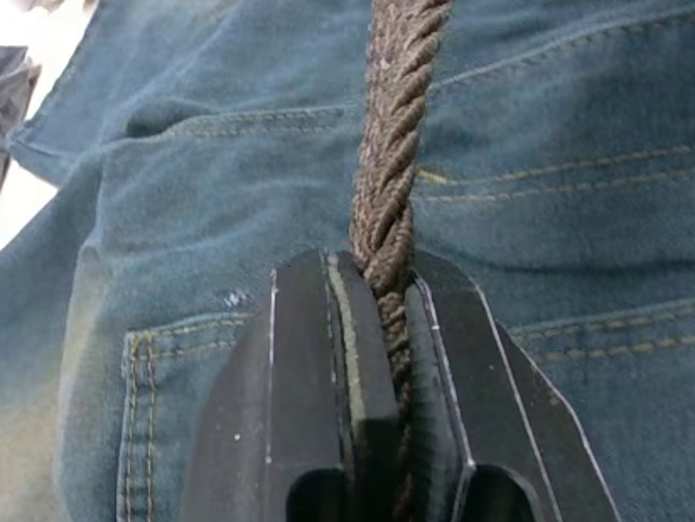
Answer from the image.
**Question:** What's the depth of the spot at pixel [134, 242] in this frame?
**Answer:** 19 cm

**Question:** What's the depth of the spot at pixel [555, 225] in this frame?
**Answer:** 15 cm

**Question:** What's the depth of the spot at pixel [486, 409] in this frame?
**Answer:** 6 cm

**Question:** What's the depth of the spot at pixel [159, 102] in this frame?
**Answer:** 23 cm

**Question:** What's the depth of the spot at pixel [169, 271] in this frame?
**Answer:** 17 cm

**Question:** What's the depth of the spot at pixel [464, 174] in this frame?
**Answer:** 17 cm

